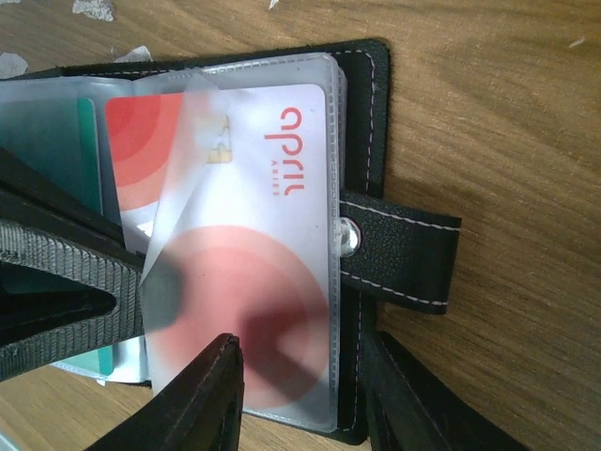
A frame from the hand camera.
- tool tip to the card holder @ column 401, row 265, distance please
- Roughly 3.6 cm.
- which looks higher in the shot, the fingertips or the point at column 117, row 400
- The fingertips.
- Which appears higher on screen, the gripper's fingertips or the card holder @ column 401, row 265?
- The card holder @ column 401, row 265.
